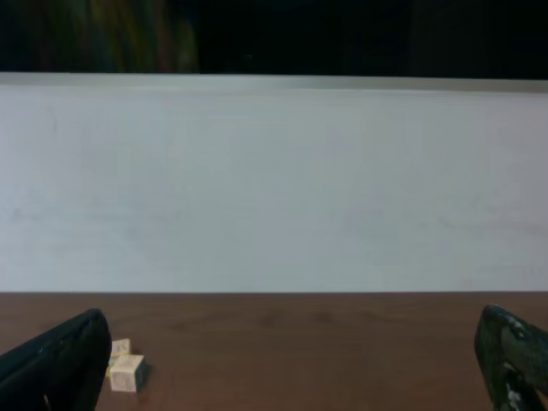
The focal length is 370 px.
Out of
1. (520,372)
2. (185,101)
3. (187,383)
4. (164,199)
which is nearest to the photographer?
(520,372)

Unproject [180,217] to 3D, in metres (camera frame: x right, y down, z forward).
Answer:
(-0.157, 0.020, 0.635)

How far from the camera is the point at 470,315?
0.60m

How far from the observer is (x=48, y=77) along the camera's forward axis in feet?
1.91

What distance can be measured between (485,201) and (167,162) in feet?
1.80

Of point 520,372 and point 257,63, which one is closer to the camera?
point 520,372

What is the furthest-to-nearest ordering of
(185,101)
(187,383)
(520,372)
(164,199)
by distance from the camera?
(164,199) > (185,101) > (187,383) > (520,372)

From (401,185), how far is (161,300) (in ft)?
1.48

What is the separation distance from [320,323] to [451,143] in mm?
367

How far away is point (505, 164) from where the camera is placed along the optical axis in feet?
2.03

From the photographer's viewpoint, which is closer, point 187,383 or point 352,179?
point 187,383

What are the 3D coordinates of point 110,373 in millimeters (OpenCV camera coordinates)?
(-197, 203, 450)

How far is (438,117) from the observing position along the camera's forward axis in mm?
597

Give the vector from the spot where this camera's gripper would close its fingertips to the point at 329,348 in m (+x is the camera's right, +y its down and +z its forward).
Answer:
(0.075, 0.165, 0.419)

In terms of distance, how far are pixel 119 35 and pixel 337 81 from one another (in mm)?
365

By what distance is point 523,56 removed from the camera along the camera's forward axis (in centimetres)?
61.2

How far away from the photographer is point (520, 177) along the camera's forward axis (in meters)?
0.62

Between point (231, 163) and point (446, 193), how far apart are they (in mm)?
372

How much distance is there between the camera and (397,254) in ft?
2.15

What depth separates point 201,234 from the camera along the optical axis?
2.108ft

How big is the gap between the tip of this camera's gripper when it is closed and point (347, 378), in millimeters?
414

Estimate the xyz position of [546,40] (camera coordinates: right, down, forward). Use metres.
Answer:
(0.462, -0.280, 0.606)

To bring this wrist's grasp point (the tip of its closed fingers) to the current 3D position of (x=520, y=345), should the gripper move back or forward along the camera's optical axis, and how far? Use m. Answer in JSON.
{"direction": "back", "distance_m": 0.018}

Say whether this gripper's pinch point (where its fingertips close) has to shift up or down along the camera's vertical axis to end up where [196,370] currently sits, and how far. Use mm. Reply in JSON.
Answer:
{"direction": "down", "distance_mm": 174}

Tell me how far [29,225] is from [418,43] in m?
0.73

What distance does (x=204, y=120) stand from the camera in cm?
59.3
